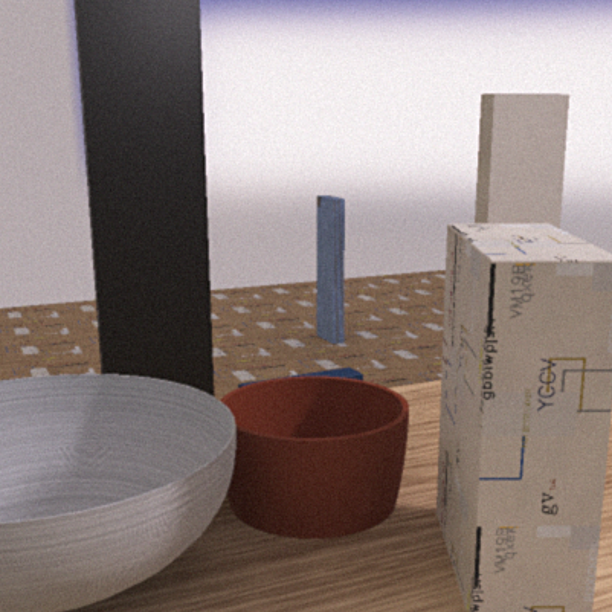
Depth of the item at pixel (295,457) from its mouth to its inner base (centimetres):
6.6 cm
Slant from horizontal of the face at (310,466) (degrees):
87 degrees
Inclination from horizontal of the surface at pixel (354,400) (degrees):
87 degrees
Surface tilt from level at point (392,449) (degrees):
86 degrees
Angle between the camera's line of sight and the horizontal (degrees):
13 degrees
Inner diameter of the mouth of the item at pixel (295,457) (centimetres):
12.8 cm
